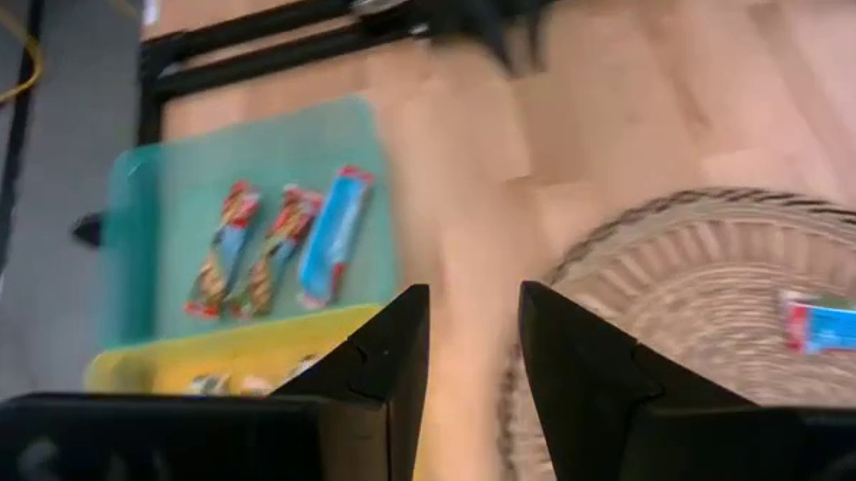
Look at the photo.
Input: Tell me the gap between the fingertips and the green tray @ x=172, y=179.
A) 9.2 inches B) 33.5 inches C) 63.7 inches D) 17.6 inches
Output: D
